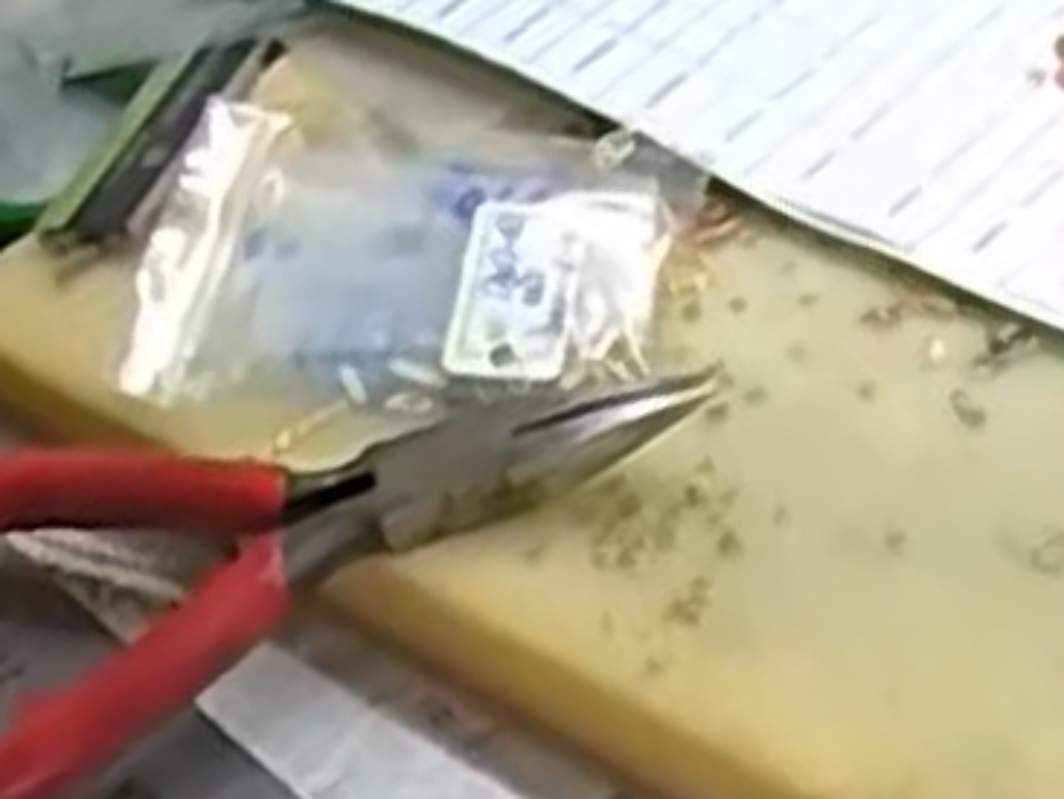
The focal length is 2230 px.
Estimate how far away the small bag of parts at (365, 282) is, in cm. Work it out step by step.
Opposite edges: (140, 242), (658, 315)
True size ≈ 6.8 cm
Size in pixels = √((658 - 140)² + (315 - 242)²) = 523 px
Distance = focal length × true size / size in pixels = 2230 × 6.8 / 523 = 29.0 cm
